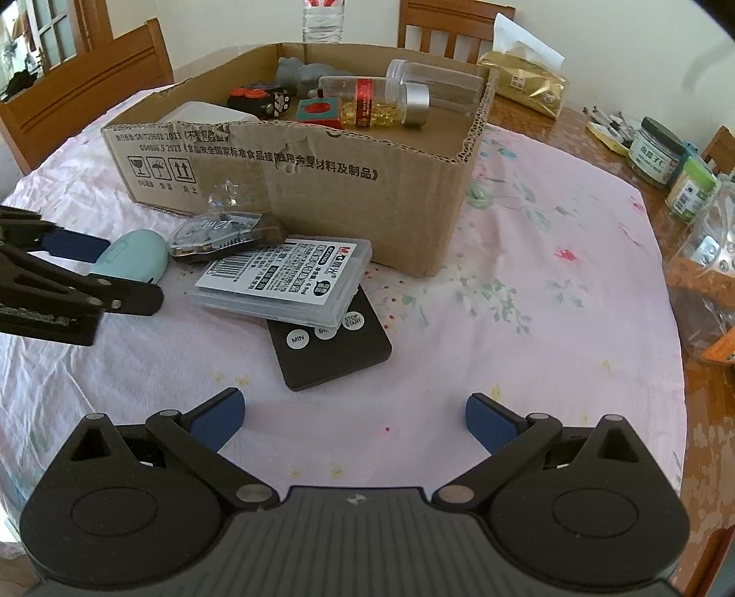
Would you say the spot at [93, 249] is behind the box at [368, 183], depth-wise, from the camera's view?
yes
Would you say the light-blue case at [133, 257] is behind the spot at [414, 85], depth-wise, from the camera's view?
no
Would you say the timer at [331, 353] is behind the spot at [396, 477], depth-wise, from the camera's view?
yes
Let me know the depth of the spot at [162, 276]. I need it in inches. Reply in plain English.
From the viewpoint of this photo, the spot at [162, 276] is 7.5 in away.
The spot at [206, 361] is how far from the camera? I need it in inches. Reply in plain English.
The depth of the spot at [206, 361] is 6.3 in.
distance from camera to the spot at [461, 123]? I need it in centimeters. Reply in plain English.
The range from the camera to the spot at [461, 123] is 28.3 cm.
